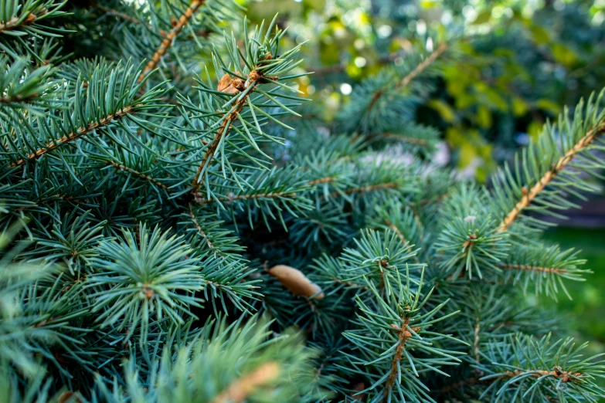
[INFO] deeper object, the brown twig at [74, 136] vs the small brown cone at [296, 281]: The small brown cone.
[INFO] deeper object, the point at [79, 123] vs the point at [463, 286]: The point at [463, 286].
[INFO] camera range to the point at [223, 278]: 0.378 m.
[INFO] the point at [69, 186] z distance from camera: 0.399 m.
